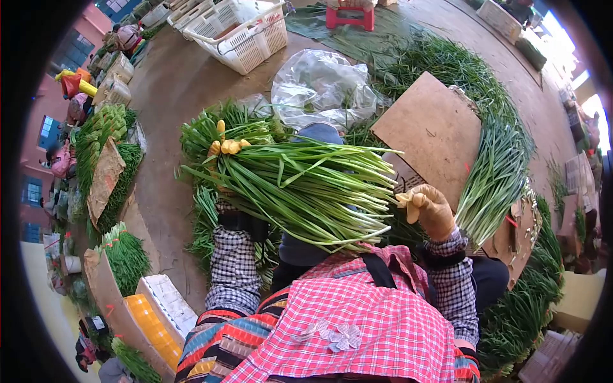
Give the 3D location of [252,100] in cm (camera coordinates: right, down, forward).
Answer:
(-32.4, -50.0, 86.6)

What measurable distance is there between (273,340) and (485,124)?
78.1 centimetres

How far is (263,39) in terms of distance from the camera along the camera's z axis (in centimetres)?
81.1

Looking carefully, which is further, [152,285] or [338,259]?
[152,285]

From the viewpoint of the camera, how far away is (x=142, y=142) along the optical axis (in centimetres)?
103.4

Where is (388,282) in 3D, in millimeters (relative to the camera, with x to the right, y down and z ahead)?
(119, 137, 289)

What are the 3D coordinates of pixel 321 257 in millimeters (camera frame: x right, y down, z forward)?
(10, 119, 390)

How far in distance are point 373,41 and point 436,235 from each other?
132.2cm

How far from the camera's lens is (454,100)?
46.5 centimetres

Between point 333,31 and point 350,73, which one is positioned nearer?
point 350,73

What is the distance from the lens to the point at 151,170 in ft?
3.414

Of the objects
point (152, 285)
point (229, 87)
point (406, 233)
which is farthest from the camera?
point (229, 87)

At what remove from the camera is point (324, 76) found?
3.051ft

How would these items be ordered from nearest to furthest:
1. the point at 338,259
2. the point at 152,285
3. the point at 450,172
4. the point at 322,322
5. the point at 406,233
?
the point at 322,322 < the point at 338,259 < the point at 450,172 < the point at 406,233 < the point at 152,285

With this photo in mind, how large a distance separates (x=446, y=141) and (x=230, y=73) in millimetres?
1243

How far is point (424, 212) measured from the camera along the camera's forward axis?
308 mm

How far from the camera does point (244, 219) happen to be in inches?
14.02

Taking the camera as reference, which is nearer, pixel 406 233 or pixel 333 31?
pixel 406 233

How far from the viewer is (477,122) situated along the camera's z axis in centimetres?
44.8

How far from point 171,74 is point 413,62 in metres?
1.832

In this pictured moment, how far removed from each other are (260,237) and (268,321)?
196 millimetres

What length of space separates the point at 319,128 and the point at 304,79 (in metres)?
0.773

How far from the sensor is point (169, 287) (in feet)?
2.837
